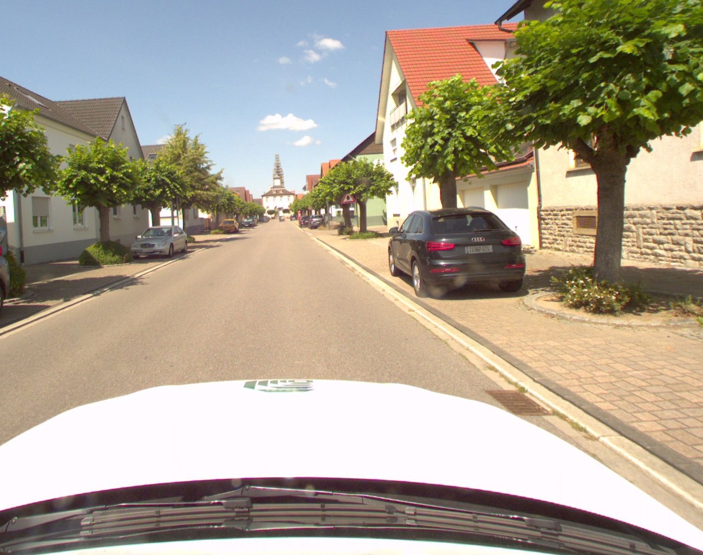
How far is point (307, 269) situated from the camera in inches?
491

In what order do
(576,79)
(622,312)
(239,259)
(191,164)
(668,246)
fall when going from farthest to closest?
(191,164) > (239,259) > (668,246) > (622,312) > (576,79)

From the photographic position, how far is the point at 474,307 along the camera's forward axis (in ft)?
23.9

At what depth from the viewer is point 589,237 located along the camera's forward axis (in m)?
12.3

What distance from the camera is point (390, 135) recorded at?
29350mm

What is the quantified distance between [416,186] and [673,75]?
2002 centimetres

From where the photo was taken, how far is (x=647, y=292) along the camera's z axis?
7692 mm

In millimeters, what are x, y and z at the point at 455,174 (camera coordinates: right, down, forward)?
(2607, -2694, 11638)

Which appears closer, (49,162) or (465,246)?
(465,246)

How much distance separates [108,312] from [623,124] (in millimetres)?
8351

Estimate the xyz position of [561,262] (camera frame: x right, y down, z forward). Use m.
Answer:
(4.86, -0.45, 11.45)

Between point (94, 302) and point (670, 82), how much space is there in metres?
9.70

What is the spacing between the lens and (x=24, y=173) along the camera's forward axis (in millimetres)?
7629

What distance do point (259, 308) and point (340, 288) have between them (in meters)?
2.50

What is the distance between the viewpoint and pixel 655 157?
998 centimetres

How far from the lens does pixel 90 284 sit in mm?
10640

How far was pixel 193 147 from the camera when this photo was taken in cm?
2778

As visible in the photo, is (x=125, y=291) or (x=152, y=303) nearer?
(x=152, y=303)

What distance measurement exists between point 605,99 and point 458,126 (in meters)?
5.60

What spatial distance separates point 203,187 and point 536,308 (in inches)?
1040

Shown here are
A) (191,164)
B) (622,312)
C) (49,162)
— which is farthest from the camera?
(191,164)

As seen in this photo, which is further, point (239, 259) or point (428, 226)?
point (239, 259)

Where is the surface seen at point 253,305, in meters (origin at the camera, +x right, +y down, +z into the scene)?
(-1.76, 0.49, 7.38)
